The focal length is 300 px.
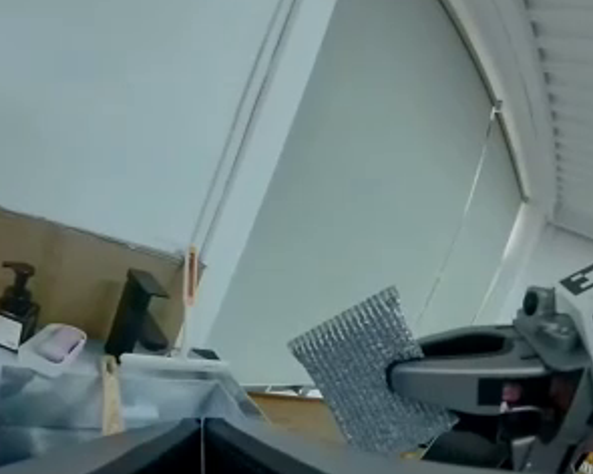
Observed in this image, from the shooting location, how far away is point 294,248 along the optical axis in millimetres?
1061

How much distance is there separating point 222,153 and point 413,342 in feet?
1.79

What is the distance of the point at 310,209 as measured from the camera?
1.07m

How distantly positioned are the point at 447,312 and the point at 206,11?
2.50m

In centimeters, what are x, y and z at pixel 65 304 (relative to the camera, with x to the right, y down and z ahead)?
(-42.5, 12.2, 44.4)

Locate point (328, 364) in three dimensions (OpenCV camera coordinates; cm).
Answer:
(2.7, 9.3, 21.9)

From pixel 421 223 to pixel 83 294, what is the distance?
158.9cm

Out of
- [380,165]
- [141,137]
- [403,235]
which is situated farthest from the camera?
[403,235]

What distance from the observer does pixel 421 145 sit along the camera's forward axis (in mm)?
1469

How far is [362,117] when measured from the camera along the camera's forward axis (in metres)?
1.14

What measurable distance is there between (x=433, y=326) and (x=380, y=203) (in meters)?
1.38

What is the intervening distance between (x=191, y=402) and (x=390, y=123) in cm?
123.7

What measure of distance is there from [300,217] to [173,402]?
709mm

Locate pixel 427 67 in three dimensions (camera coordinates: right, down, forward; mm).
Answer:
(632, -773, 1369)

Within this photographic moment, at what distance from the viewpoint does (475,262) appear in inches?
97.43

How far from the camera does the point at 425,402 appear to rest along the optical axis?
0.647ft

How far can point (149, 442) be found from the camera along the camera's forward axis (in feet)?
0.24

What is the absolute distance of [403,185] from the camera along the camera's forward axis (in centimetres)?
143.5

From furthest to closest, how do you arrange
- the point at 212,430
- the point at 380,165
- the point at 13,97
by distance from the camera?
the point at 380,165 > the point at 13,97 > the point at 212,430

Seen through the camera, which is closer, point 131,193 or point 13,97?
point 13,97

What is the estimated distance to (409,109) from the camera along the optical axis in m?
1.34

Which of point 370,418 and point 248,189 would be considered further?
point 248,189

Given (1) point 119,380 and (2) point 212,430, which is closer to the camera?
(2) point 212,430
